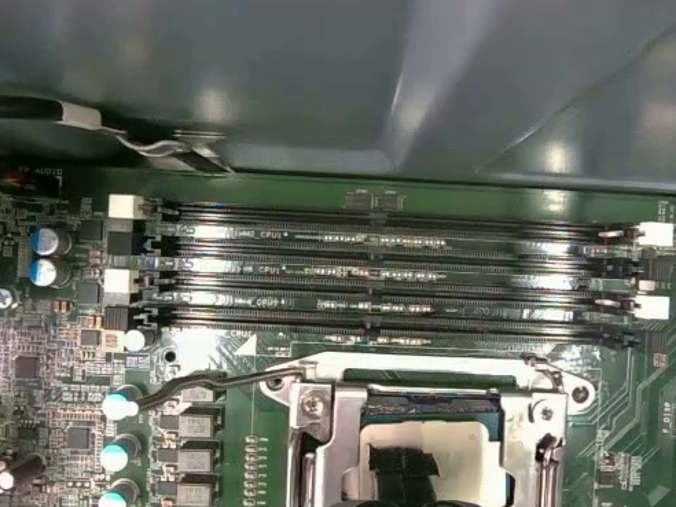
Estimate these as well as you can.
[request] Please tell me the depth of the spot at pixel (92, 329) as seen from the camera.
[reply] Somewhere near 16.9 centimeters.
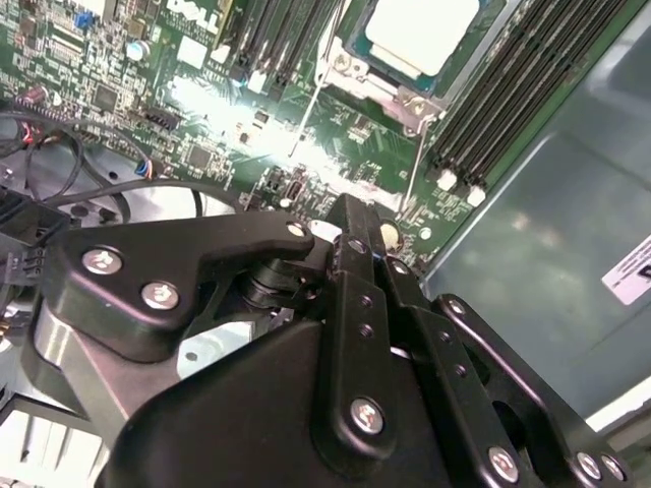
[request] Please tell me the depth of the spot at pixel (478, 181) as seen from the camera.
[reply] Somewhere near 23.2 centimeters.
